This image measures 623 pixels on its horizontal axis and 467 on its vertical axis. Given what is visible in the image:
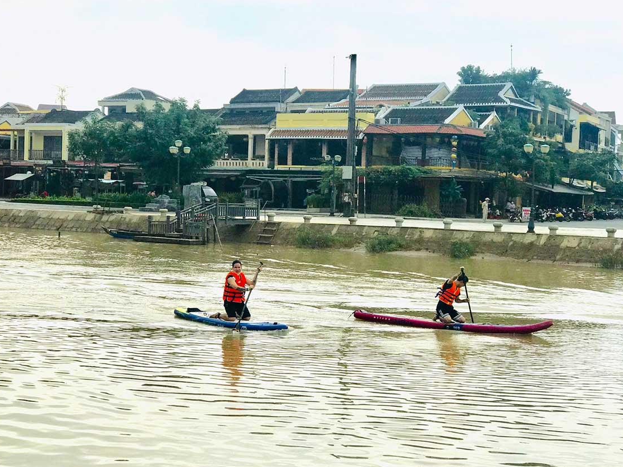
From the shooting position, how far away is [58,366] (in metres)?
10.5

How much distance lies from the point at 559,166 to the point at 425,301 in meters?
40.2

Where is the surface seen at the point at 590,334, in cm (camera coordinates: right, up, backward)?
(506, -184, -1580)

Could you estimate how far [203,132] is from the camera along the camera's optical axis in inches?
2014

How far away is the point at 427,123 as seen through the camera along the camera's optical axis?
5327cm

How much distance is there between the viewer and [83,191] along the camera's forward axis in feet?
196

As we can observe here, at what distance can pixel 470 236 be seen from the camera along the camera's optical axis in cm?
3322

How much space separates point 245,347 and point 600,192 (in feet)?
179

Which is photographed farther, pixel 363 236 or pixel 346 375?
pixel 363 236

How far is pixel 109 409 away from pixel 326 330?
6.96 metres

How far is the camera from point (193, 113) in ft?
170

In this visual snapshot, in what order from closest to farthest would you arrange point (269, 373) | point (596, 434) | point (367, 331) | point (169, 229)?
1. point (596, 434)
2. point (269, 373)
3. point (367, 331)
4. point (169, 229)

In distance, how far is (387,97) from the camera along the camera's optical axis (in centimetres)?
6431

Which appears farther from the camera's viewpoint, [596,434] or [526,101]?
[526,101]

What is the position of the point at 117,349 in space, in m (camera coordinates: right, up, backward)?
(-2.62, -1.57, -11.84)

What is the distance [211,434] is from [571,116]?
6625 cm

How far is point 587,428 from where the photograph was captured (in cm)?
852

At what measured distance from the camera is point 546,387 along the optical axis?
10527mm

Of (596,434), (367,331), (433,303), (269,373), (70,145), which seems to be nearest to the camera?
(596,434)

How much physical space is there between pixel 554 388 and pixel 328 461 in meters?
4.25

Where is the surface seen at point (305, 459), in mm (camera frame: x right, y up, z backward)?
(-49, -1882, -7291)

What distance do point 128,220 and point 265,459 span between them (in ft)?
117

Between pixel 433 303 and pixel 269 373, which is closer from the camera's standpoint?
pixel 269 373
